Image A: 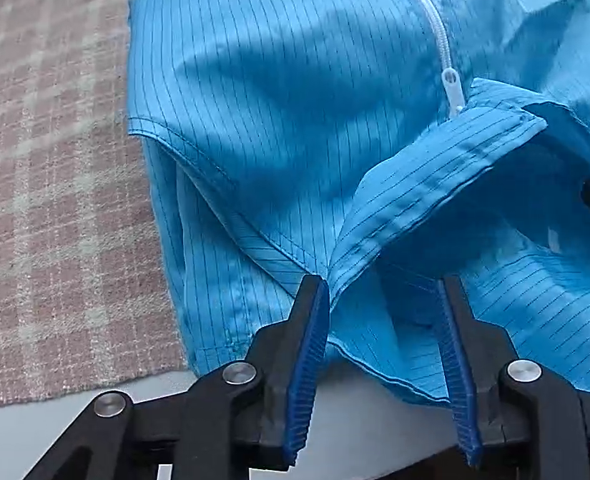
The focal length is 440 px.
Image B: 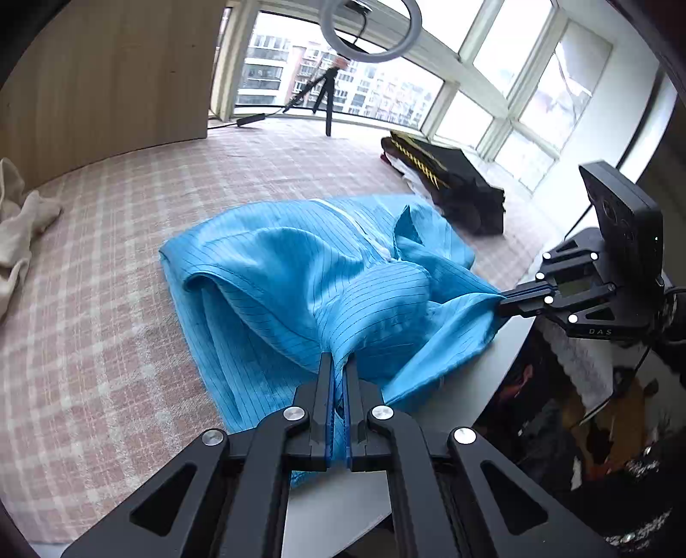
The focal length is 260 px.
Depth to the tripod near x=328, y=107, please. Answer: 0.549 metres, roughly.
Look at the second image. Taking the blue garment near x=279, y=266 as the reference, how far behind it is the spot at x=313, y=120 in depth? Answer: Depth difference is 0.491 metres.
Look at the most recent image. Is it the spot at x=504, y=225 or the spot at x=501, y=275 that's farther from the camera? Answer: The spot at x=504, y=225, I'd say.
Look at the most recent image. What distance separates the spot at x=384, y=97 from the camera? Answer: Around 0.766 metres.
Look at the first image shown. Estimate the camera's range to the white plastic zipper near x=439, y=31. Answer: Close to 0.200 metres.
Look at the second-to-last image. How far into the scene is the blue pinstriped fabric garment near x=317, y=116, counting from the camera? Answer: Roughly 0.197 metres.
